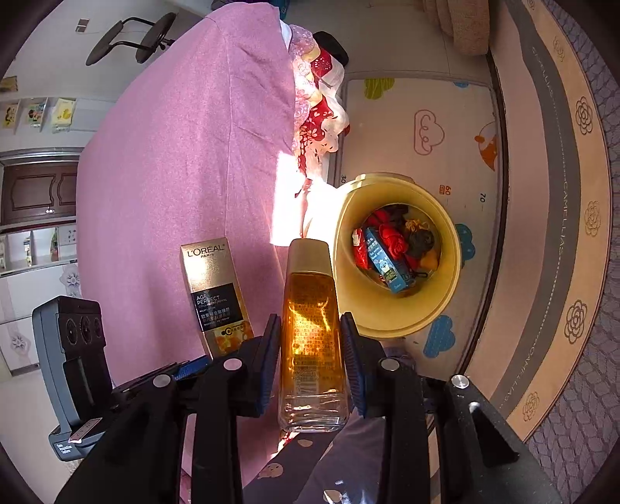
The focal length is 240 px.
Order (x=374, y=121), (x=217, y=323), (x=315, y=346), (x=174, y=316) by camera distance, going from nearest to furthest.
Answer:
(x=315, y=346) → (x=217, y=323) → (x=174, y=316) → (x=374, y=121)

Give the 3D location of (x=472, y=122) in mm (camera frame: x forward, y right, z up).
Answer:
(455, 450, 377)

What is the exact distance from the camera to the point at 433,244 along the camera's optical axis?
1.740 feet

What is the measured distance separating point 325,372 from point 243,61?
0.387 metres

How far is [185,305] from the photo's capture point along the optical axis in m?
0.295

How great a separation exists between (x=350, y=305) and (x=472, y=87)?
71.1 cm

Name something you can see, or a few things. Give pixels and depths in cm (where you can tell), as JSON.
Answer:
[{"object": "floor mat", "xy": [422, 128], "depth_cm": 53.5}, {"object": "rug", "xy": [573, 232]}, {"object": "pink bed", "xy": [186, 163], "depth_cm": 25.0}]

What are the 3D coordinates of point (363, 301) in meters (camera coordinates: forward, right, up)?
(0.527, 0.124, -0.093)

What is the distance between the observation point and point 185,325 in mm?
302

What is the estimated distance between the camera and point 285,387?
3.63 inches

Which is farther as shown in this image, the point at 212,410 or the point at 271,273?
the point at 271,273

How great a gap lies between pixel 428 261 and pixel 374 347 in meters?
0.534

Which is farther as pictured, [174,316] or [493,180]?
[493,180]

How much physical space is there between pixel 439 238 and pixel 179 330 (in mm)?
589

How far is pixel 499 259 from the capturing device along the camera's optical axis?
455 millimetres

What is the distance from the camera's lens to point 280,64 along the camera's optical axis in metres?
0.282

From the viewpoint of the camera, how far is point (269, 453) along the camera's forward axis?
1.827 ft

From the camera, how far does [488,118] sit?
427 millimetres
